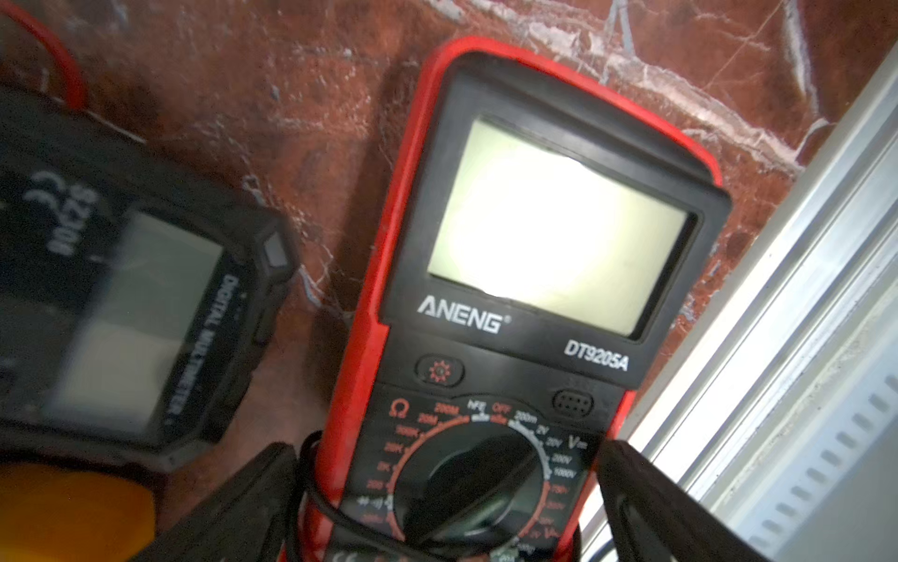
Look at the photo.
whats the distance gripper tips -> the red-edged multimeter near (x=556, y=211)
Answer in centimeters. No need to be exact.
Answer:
It measures 7 centimeters.
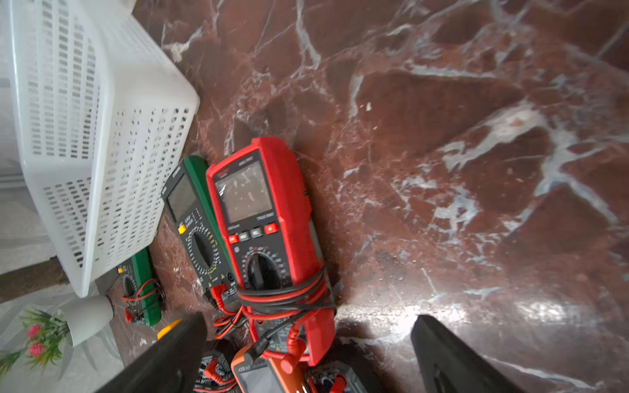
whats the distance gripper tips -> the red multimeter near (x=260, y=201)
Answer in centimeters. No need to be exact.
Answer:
It measures 10 centimeters.
